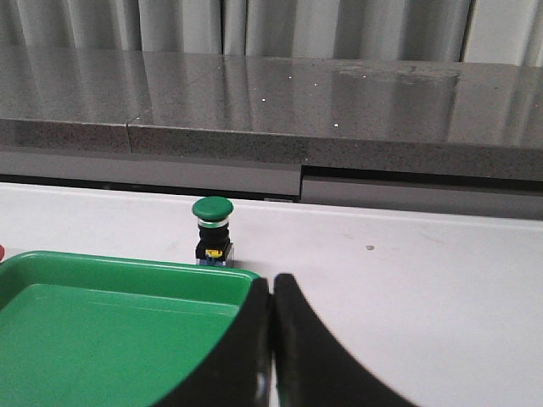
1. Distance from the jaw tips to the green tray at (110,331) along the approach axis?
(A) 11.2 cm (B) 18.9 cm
B
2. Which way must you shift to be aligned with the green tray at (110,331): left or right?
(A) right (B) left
B
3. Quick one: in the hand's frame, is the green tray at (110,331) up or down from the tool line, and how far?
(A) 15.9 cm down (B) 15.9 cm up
A
